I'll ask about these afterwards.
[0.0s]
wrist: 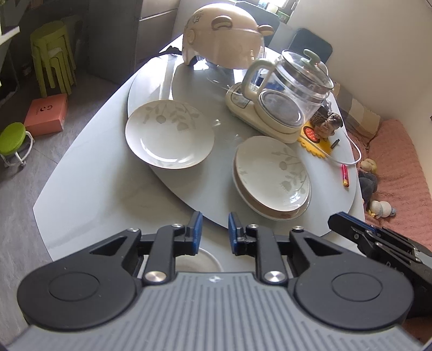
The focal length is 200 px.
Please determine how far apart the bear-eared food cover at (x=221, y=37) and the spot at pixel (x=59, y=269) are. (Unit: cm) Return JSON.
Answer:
{"answer_cm": 56.5}
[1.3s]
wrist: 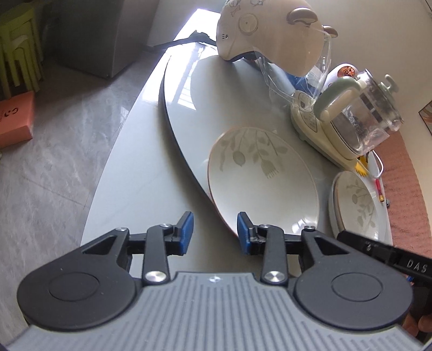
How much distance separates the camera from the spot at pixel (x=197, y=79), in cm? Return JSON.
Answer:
{"answer_cm": 35.5}
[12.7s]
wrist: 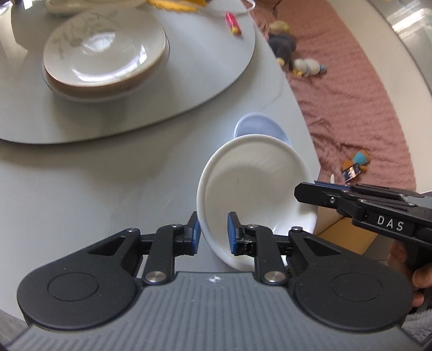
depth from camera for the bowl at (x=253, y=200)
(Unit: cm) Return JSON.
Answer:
{"answer_cm": 19.8}
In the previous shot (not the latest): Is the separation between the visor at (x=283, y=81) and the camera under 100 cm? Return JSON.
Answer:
{"answer": true}
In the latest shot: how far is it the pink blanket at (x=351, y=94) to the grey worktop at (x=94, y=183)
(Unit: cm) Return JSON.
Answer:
{"answer_cm": 144.9}
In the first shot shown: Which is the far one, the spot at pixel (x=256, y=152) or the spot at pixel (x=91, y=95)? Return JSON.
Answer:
{"answer": "spot at pixel (x=91, y=95)"}
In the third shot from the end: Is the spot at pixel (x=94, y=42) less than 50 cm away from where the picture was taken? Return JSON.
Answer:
{"answer": false}
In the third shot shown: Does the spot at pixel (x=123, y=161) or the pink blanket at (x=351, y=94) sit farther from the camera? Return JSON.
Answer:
{"answer": "pink blanket at (x=351, y=94)"}
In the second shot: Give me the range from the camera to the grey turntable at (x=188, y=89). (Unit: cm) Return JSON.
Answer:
{"answer_cm": 33.3}
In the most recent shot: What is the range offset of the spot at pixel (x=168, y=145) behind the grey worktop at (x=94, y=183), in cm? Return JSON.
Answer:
{"answer_cm": 5.7}
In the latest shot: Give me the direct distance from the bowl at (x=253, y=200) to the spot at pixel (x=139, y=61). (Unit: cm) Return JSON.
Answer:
{"answer_cm": 22.8}
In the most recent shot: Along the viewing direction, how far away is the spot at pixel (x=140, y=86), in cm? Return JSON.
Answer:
{"answer_cm": 23.5}
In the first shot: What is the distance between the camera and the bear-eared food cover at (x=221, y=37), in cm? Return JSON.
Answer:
{"answer_cm": 45.5}
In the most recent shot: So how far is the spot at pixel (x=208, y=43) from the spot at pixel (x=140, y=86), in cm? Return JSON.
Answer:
{"answer_cm": 20.3}
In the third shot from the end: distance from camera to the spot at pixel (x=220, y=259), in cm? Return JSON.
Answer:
{"answer_cm": 35.5}
